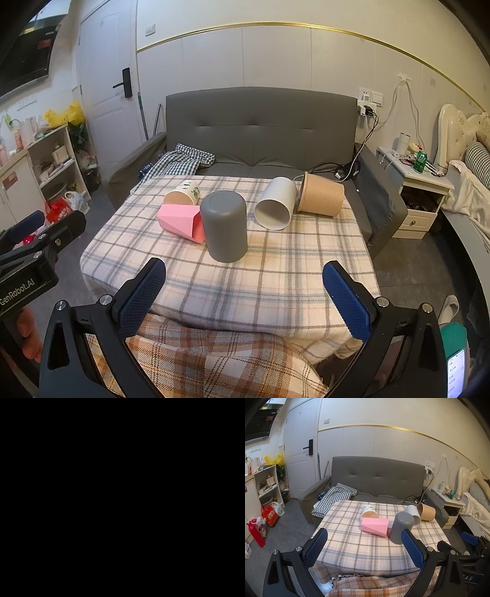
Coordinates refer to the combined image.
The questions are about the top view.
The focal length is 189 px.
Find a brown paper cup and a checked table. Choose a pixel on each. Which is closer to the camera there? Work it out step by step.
Brown paper cup: at (322, 197), depth ≈ 34.7 cm
Checked table: at (276, 275), depth ≈ 27.6 cm
Compare the depths: 27.6 < 34.7
Closer to the camera: checked table
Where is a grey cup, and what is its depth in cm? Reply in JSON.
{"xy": [227, 225], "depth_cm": 25.4}
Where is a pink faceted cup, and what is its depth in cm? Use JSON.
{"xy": [180, 221], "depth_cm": 31.0}
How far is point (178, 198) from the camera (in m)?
0.359
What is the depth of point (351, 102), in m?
0.779
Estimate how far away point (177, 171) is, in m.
0.902
